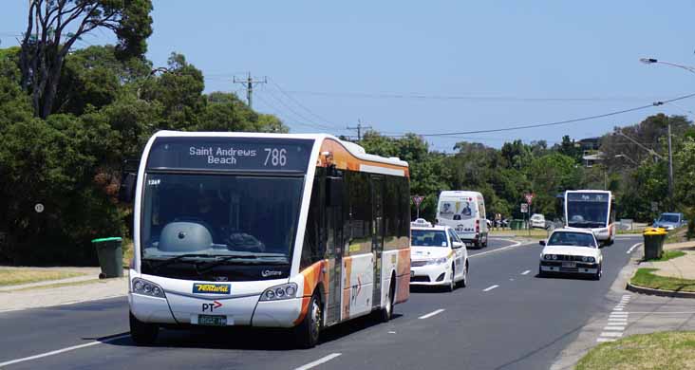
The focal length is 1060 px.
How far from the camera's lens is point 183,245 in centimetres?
1331

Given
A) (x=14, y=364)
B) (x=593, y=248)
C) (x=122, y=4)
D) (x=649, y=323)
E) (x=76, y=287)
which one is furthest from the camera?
(x=122, y=4)

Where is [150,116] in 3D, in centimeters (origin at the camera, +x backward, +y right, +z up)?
(-4041, -751, 262)

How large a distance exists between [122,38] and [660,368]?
130 ft

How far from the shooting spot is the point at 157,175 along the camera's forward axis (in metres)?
13.9

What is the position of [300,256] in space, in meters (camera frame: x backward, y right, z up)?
(-13.25, -0.59, -0.90)

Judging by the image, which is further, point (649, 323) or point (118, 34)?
point (118, 34)

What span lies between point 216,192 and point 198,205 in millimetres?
283

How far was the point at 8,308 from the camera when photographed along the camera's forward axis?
20797 millimetres

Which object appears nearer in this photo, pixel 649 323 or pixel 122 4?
pixel 649 323

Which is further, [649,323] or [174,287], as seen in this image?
[649,323]

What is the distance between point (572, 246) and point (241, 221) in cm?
2146

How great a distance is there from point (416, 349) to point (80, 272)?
21.2 m

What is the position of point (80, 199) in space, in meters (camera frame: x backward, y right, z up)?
(-38.69, -9.76, -0.54)

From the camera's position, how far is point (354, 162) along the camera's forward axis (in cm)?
1620

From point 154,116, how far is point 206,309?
28549 millimetres

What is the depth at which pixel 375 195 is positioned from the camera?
17375mm

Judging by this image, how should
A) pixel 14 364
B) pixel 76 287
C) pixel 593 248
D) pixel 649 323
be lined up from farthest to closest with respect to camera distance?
1. pixel 593 248
2. pixel 76 287
3. pixel 649 323
4. pixel 14 364

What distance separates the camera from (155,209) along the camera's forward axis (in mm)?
13609

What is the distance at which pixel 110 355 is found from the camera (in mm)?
12859

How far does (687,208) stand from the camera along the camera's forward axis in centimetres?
5684

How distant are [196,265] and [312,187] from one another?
1.84 meters

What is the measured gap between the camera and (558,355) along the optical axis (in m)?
14.2
